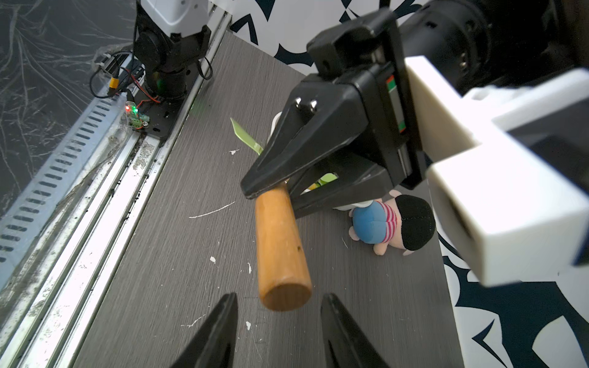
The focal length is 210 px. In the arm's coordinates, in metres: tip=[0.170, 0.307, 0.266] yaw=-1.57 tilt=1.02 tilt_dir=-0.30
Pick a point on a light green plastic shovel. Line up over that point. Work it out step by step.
Light green plastic shovel: at (280, 242)
Spot straight below the gripper: (285, 303)
Offset right in the image ≈ -0.008 m
Offset up in the image ≈ 0.023 m
Image right, in the arm's axes = (cos(yaw), sin(yaw)) = (cos(-1.57), sin(-1.57)) = (0.001, -1.000)
Image up, in the arm's axes = (-sin(yaw), cos(yaw)) = (1.000, 0.001)
Move = offset right · image right + offset up · image up = -0.008 · (0.001, -1.000) + 0.023 · (1.000, 0.001) = (0.023, 0.008) m
Goal = tip + move = (0.170, 0.307) + (0.023, 0.008) = (0.193, 0.315) m
Length of the move = √(0.023² + 0.008²) = 0.024 m
Lined up before the move (within 0.02 m)? 0.024 ≥ 0.02, so no
